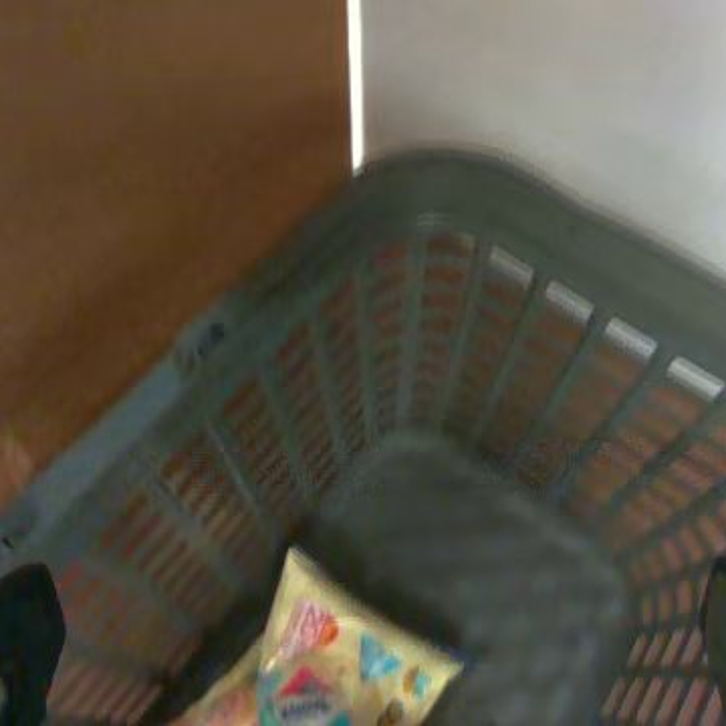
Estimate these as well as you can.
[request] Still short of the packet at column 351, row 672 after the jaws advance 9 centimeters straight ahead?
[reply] Yes.
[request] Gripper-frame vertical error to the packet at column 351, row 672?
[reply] Down 27.9 centimeters.
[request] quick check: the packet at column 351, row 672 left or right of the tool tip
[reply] Left.
